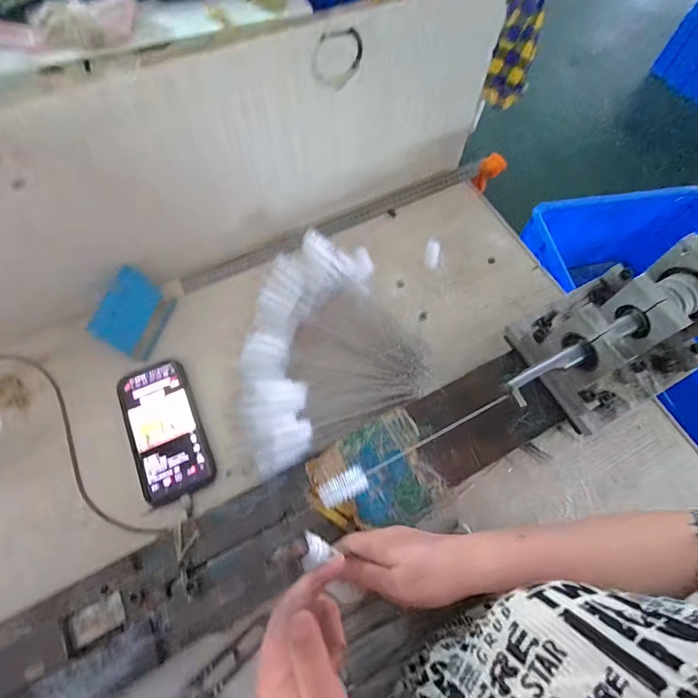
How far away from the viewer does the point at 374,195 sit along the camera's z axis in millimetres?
639

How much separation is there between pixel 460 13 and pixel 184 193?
382 mm

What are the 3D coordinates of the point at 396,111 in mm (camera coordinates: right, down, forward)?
(64, -315, 543)

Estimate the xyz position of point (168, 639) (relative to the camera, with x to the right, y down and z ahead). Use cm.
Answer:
(-16.5, 26.7, 37.4)

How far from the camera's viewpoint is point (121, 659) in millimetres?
358

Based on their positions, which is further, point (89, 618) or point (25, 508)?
point (25, 508)

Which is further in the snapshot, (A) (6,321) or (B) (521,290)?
(B) (521,290)

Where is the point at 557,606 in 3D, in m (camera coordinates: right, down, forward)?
(0.127, 0.156, 0.248)

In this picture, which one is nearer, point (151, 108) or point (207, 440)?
point (151, 108)

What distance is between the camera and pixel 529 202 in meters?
1.348

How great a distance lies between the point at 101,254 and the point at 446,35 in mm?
494

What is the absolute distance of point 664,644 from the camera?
206 millimetres

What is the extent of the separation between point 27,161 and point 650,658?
1.944 ft

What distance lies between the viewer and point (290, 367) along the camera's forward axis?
490 millimetres

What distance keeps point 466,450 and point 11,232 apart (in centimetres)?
54.7

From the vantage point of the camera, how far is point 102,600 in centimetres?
29.6

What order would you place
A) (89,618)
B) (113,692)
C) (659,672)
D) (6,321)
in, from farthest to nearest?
(6,321), (113,692), (89,618), (659,672)

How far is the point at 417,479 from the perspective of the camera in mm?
437

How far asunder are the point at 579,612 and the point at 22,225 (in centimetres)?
59.5

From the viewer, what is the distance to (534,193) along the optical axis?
1.328 meters

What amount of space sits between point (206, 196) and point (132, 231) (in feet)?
0.329

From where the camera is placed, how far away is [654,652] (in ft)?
0.671

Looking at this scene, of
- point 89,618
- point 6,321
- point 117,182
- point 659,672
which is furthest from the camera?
point 6,321
